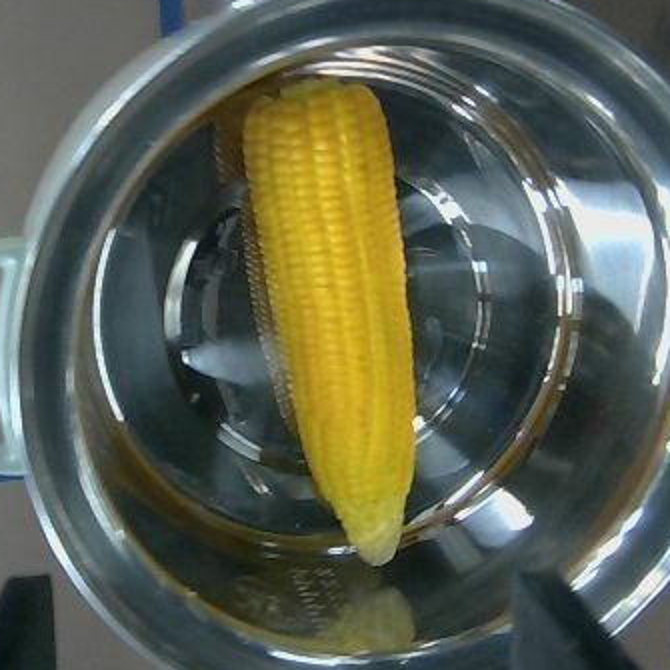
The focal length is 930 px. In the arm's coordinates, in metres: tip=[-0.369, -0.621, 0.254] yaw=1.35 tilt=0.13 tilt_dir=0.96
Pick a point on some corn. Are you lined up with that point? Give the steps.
Corn: at (317, 145)
Where the gripper would land: (172, 339)
Error right in the picture ≈ 0.044 m
Error up in the picture ≈ 0.077 m
Picture right, in the arm's axes = (cos(yaw), sin(yaw)) = (cos(1.35), sin(1.35)) = (0.219, 0.976)
Picture up, in the arm's axes = (-sin(yaw), cos(yaw)) = (-0.976, 0.219)
Move = error right × picture right + error up × picture up = 0.044 × (0.219, 0.976) + 0.077 × (-0.976, 0.219) = (-0.066, 0.060) m
Goal = tip + move = (-0.369, -0.621) + (-0.066, 0.060) = (-0.435, -0.561) m
Distance to move = √((-0.066)² + 0.060²) = 0.089 m
Lined up (within 0.02 m)? 0.089 ≥ 0.02, so no
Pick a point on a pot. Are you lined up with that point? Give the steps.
Pot: at (589, 279)
Where the gripper would land: (172, 339)
Error right in the picture ≈ 0.155 m
Error up in the picture ≈ 0.026 m
Picture right, in the arm's axes = (cos(yaw), sin(yaw)) = (cos(1.35), sin(1.35)) = (0.219, 0.976)
Picture up, in the arm's axes = (-sin(yaw), cos(yaw)) = (-0.976, 0.219)
Move = error right × picture right + error up × picture up = 0.155 × (0.219, 0.976) + 0.026 × (-0.976, 0.219) = (0.009, 0.157) m
Goal = tip + move = (-0.369, -0.621) + (0.009, 0.157) = (-0.360, -0.464) m
Distance to move = √(0.009² + 0.157²) = 0.157 m
Lined up (within 0.02 m)? 0.157 ≥ 0.02, so no
